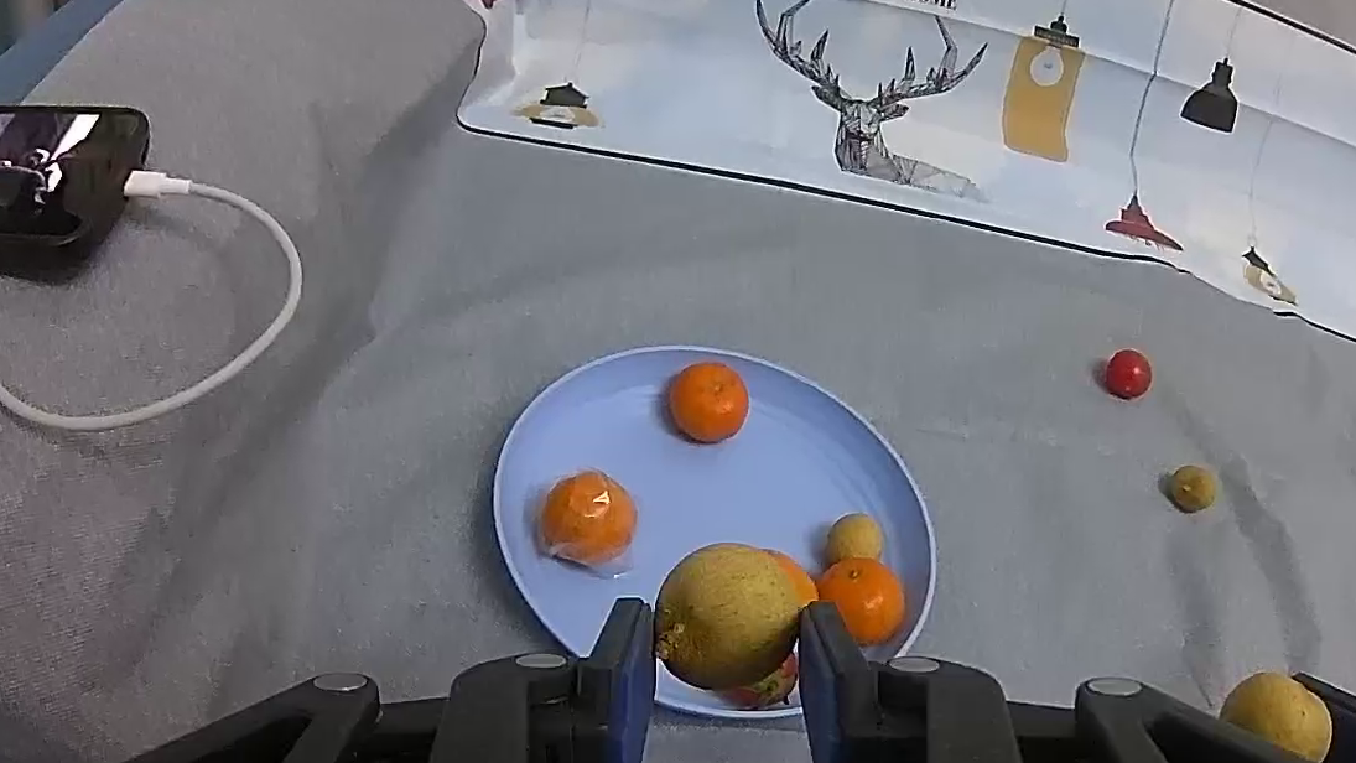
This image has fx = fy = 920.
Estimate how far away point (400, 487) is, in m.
0.39
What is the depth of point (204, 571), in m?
0.28
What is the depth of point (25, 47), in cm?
28.9
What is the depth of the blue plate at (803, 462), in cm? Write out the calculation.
Actual span ≈ 19.7 cm
Edge pixels: (493, 498), (924, 505)
Span in pixels = √((924 - 493)² + (505 - 498)²) = 431 px
Distance = focal length · actual span / span in pixels = 920 · 19.7 / 431 = 42.1 cm
